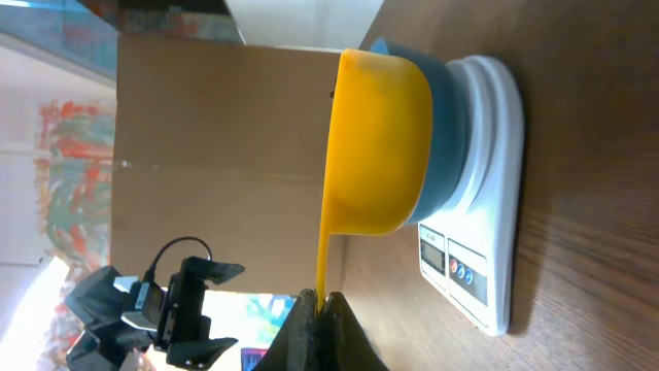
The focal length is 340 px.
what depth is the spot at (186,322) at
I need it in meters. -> 0.44
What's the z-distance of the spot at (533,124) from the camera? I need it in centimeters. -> 24
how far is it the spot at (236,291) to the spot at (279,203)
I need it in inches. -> 13
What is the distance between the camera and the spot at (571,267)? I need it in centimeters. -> 20
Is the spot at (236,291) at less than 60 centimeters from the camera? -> No
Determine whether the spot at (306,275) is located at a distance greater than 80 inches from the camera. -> No
